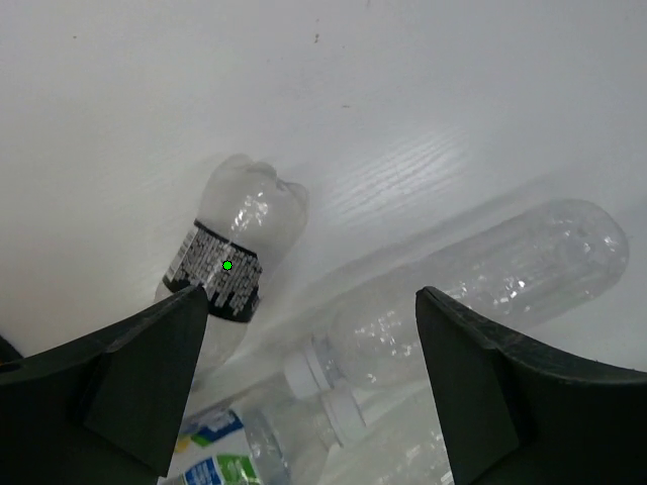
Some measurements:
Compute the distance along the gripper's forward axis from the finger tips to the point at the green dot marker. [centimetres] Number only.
4.4
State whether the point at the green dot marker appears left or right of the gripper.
left
